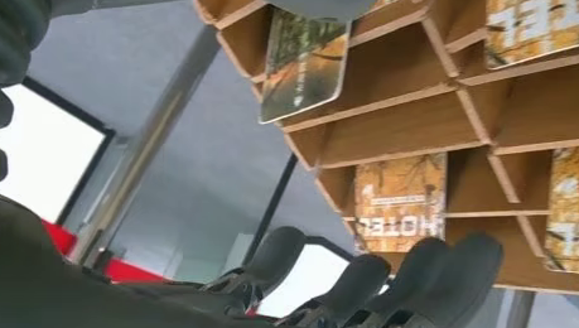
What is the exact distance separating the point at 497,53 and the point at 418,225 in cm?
9.5

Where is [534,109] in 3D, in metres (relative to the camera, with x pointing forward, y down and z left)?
(0.169, -0.018, -0.080)

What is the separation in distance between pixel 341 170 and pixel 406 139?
0.057 meters

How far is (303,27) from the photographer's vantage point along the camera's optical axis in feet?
0.710

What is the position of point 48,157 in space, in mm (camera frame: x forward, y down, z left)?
(3116, -26, 1260)

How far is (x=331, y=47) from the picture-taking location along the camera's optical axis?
19.6 cm

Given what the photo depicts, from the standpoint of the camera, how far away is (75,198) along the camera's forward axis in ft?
10.487

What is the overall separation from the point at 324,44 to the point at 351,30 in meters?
0.013

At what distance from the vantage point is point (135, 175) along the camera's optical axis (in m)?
1.327

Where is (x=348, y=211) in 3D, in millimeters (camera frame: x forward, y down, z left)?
(262, 23, -29)

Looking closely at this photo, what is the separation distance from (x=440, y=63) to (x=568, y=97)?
43 millimetres

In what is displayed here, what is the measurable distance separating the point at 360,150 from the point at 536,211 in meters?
0.083

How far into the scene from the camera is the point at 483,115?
174 mm

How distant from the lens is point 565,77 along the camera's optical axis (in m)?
0.165

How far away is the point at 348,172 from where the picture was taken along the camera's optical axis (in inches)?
10.40

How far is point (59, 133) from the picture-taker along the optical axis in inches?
122.42

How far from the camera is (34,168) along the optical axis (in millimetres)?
3105
